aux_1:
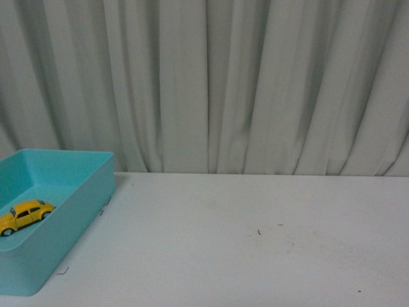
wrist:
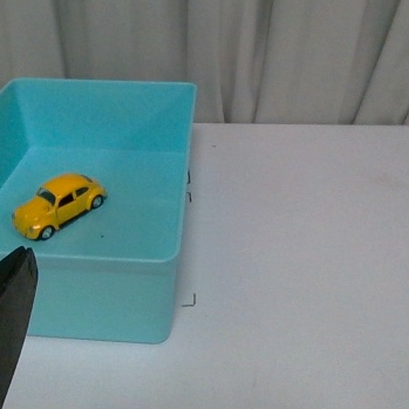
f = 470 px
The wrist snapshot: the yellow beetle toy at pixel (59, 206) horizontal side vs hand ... Left.
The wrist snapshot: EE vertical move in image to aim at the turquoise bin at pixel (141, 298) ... Down.
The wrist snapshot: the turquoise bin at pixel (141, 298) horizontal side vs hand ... Left.
